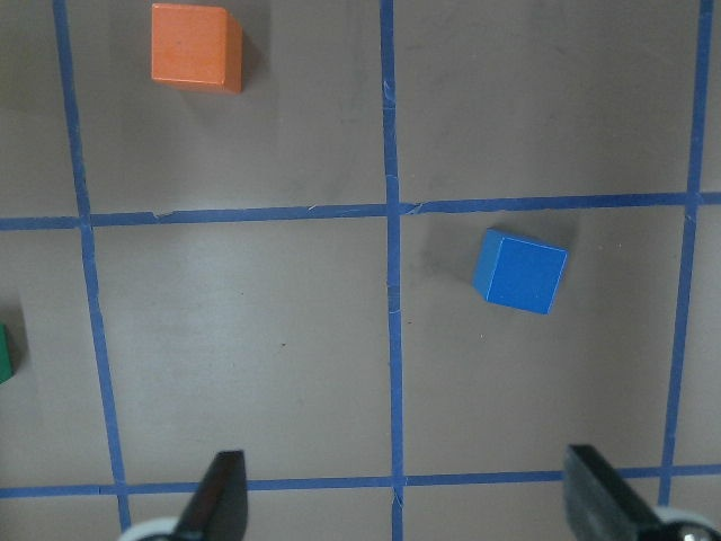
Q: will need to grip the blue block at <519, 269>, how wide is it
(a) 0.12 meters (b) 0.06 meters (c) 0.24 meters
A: (b)
